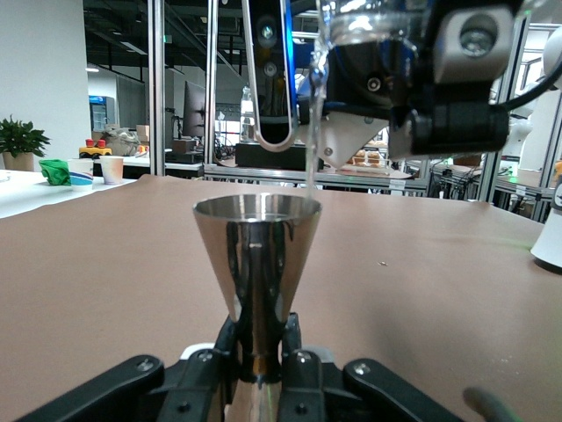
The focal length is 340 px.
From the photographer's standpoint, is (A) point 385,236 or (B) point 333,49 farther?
(A) point 385,236

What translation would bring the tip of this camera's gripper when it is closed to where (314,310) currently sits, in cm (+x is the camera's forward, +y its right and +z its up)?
(20.2, 4.4, -4.1)

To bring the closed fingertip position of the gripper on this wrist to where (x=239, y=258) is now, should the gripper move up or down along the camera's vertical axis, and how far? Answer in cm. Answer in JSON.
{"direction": "up", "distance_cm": 4.9}

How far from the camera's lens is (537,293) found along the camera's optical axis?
0.448 m

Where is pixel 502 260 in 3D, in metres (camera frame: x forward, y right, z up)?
(0.569, 0.369, -0.077)

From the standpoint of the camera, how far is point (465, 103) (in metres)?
0.149

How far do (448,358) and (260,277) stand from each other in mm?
267

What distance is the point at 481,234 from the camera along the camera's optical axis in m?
0.734

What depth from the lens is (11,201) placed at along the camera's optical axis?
774mm

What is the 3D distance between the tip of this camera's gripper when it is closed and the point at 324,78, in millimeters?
154

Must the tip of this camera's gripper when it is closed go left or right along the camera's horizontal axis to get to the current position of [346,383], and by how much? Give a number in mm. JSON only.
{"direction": "right", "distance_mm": 30}

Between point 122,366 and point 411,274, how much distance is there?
44.4 cm

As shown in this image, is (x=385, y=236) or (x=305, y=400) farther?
(x=385, y=236)

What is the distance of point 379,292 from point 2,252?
50.6cm

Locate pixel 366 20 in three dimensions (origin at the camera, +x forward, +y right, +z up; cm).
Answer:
(16.2, 4.0, 9.3)

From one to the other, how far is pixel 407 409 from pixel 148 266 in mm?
414

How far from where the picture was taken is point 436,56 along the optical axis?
0.142 m

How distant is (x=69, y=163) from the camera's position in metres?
0.954

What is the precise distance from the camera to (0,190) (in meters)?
0.899

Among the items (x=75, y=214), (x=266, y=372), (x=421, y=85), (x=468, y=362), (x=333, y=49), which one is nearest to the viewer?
(x=266, y=372)

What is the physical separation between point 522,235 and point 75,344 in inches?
33.31

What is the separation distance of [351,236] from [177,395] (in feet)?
1.920

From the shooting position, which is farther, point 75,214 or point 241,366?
point 75,214

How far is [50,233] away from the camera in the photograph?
1.807ft

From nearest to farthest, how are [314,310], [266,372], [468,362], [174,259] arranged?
[266,372]
[468,362]
[314,310]
[174,259]

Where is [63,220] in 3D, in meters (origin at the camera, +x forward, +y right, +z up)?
(0.628, -0.409, -0.010)

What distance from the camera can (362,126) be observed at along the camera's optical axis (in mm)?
231
